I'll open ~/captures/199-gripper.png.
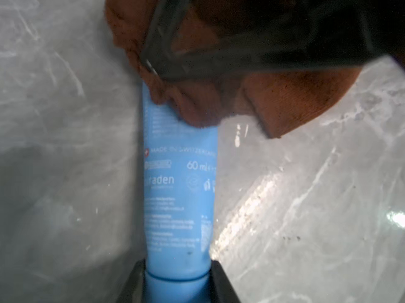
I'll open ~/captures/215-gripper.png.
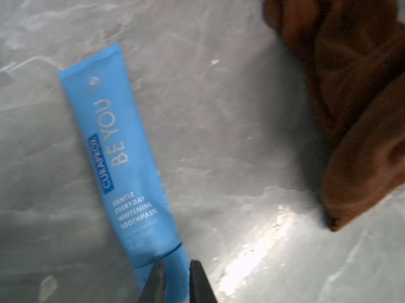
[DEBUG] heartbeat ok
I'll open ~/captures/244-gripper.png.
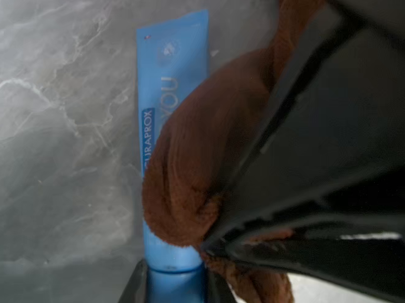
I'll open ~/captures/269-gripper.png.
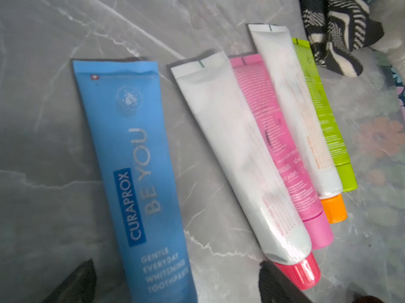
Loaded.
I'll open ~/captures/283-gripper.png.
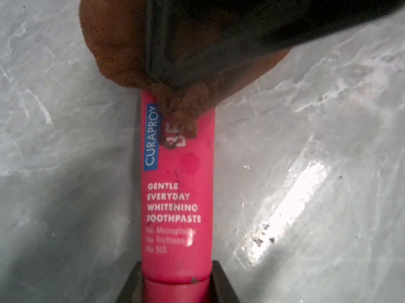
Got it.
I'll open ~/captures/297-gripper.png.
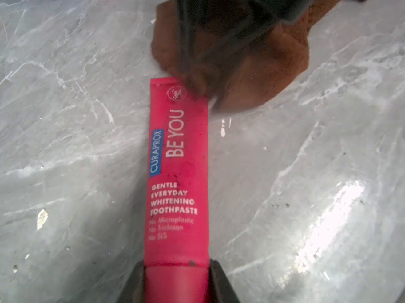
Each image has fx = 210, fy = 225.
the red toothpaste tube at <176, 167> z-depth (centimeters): 11.1
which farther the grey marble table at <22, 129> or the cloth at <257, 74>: grey marble table
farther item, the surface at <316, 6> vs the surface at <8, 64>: surface at <8, 64>
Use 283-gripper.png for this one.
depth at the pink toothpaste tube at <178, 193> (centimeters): 8.9
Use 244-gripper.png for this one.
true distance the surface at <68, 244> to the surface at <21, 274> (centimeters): 2.8
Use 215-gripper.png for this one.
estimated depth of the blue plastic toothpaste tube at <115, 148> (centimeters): 11.0
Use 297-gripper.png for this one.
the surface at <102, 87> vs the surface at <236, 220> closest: surface at <236, 220>
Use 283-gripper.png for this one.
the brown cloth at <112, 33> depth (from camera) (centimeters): 8.6
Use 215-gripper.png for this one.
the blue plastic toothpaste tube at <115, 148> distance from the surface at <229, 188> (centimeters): 7.6
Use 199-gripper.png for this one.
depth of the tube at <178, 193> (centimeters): 9.0
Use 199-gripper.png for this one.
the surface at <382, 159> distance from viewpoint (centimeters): 14.0
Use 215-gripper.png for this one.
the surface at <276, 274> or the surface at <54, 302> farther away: surface at <276, 274>
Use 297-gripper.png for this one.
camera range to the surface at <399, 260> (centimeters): 12.1
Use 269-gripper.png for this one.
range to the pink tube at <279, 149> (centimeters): 16.0
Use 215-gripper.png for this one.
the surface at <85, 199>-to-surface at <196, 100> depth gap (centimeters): 2.8
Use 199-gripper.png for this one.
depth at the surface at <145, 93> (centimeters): 10.1
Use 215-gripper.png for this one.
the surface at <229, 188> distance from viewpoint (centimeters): 14.0
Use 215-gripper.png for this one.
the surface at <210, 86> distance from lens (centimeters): 15.4
